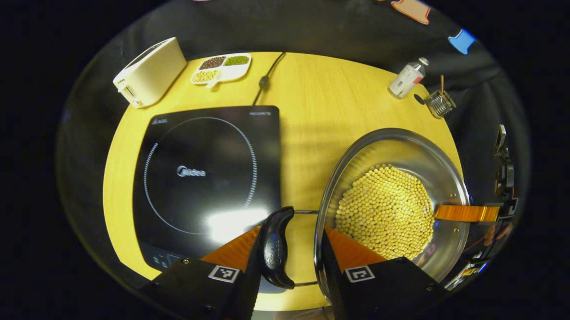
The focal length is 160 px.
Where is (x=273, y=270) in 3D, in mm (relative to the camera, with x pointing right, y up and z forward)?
(-11, -99, 96)

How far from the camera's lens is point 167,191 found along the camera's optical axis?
0.610 ft

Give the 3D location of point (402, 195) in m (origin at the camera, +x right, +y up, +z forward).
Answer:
(0.162, -0.056, 0.171)

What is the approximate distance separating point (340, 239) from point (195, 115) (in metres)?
0.285

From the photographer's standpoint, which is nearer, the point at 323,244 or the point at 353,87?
the point at 323,244

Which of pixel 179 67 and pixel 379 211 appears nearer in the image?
pixel 379 211

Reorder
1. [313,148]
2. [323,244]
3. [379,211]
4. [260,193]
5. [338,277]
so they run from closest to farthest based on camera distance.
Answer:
[338,277] < [323,244] < [379,211] < [260,193] < [313,148]

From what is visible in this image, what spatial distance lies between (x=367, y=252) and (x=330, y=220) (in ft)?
0.253

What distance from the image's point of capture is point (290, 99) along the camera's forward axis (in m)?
0.324

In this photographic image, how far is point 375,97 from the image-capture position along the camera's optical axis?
0.352 meters

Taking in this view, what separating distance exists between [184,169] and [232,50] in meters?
0.463

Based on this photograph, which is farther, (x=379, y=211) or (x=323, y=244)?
(x=379, y=211)

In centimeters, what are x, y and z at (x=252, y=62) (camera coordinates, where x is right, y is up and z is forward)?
(-9.8, 31.8, 36.9)

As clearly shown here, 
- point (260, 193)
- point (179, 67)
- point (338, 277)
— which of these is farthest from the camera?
point (179, 67)

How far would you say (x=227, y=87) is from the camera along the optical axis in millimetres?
329

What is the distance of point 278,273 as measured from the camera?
9.6cm

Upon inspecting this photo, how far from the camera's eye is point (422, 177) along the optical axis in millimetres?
175

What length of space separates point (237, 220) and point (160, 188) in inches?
5.35

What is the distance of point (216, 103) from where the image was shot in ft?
1.019

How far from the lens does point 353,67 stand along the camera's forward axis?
39.7cm

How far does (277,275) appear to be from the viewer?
3.71 inches

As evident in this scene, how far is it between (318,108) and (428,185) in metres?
0.274

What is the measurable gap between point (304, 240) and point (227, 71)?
456 millimetres
